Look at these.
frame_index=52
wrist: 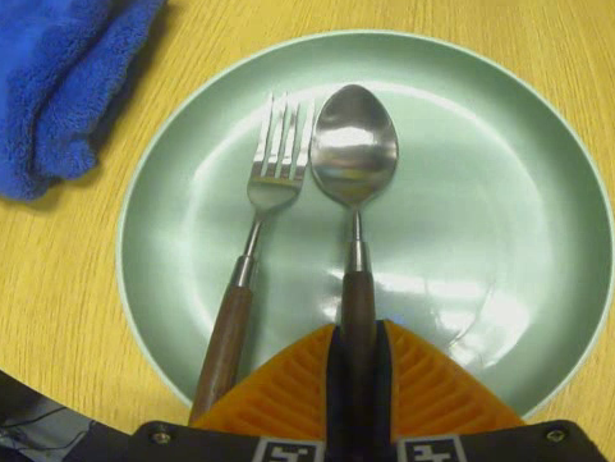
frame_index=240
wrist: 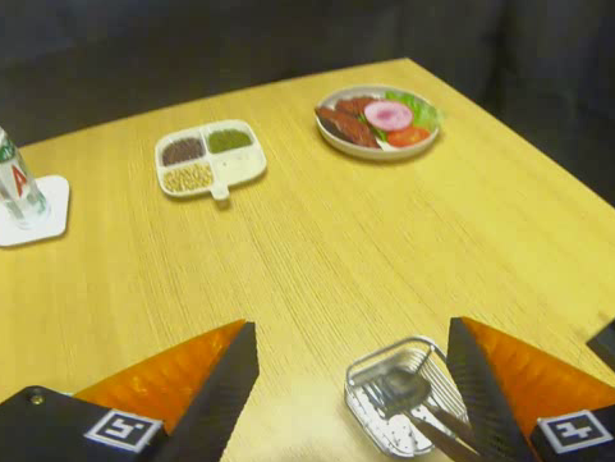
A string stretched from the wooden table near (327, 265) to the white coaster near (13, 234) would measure 421 millimetres.
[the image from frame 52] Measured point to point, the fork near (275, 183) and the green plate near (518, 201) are 102 millimetres apart.
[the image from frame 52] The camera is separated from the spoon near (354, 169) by 167 millimetres.
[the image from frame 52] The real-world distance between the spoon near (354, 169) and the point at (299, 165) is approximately 23 millimetres.
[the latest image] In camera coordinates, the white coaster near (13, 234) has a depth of 467 millimetres.
